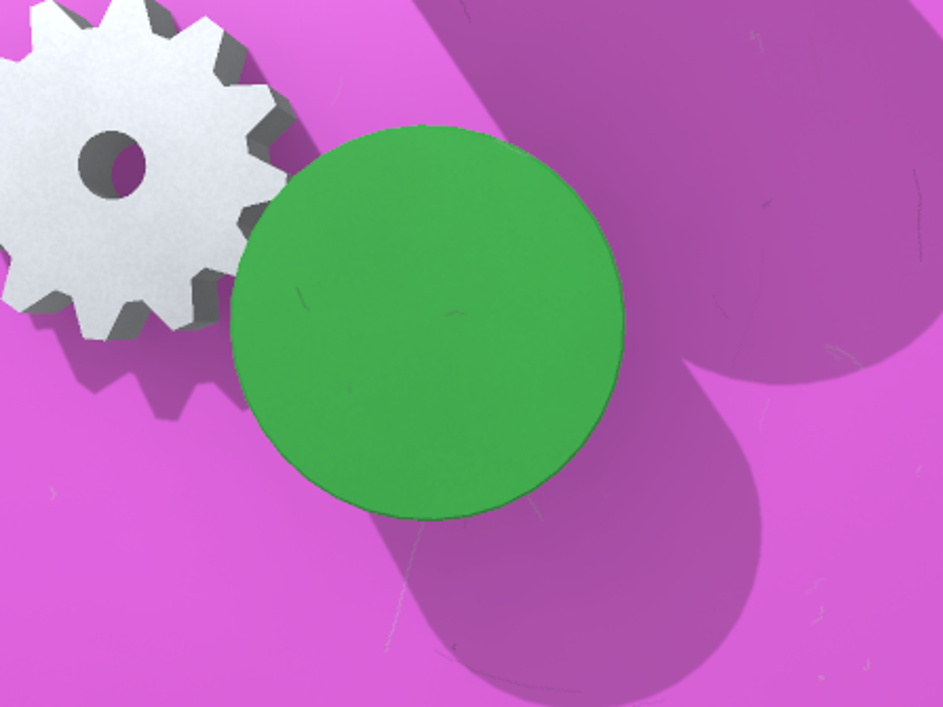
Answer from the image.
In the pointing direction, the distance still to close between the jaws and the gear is 10 centimeters.
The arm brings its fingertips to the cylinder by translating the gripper 1 centimeter left, 6 centimeters up and 7 centimeters forward.
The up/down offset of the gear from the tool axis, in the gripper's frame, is 8 centimeters up.
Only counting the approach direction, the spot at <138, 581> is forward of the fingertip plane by 12 centimeters.
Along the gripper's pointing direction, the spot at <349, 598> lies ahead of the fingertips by 11 centimeters.
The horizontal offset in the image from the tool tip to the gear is 7 centimeters left.
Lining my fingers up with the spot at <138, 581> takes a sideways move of 6 centimeters left.
